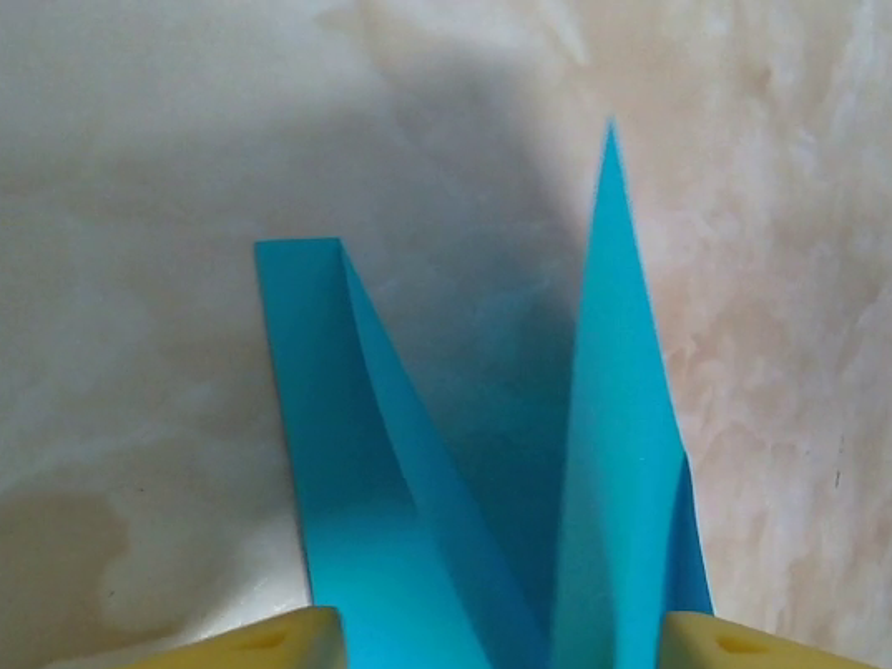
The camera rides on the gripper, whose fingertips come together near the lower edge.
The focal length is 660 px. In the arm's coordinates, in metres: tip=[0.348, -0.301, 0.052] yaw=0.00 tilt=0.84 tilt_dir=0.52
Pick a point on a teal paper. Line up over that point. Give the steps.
Teal paper: pixel (474, 548)
Going straight down, the gripper lands at: (374, 583)
Offset right in the picture ≈ 0.024 m
Offset up in the picture ≈ 0.002 m
Picture right, in the arm's axes = (cos(yaw), sin(yaw)) = (cos(0.00), sin(0.00)) = (1.000, 0.000)
Picture up, in the arm's axes = (-sin(yaw), cos(yaw)) = (0.000, 1.000)
Move = offset right * picture right + offset up * picture up = 0.024 * (1.000, 0.000) + 0.002 * (0.000, 1.000) = (0.024, 0.002) m
Goal = tip + move = (0.348, -0.301) + (0.024, 0.002) = (0.372, -0.299) m
Distance to move = sqrt(0.024^2 + 0.002^2) = 0.024 m
Lined up before moving (within 0.02 m)? 0.024 >= 0.02, so no
